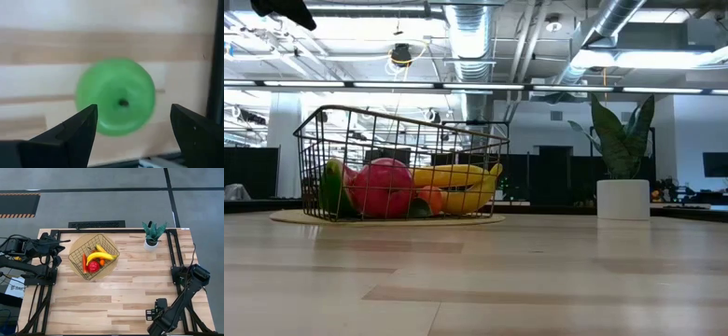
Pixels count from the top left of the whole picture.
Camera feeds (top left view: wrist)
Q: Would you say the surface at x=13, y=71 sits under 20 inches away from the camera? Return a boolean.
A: true
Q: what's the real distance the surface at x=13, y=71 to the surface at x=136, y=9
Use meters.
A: about 0.158 meters
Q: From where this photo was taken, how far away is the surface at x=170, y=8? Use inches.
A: about 7.3 inches
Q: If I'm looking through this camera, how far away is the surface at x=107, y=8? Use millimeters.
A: about 174 millimeters
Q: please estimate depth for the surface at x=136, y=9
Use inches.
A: about 7.1 inches
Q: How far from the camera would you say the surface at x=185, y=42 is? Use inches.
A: about 7.9 inches
